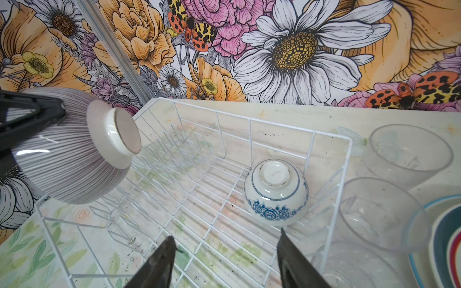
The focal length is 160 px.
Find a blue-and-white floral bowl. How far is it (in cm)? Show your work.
Pixel: (276, 184)
Edges: (244, 192), (308, 192)
Apparent size = 308 − 244 = 64 px
Real size ≈ 9.8 cm
Distance = focal length × real size ÷ apparent size = 160 × 9.8 ÷ 64 = 24.5 cm
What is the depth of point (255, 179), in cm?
26.1
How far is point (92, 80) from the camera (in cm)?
57.9
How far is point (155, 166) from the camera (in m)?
0.45
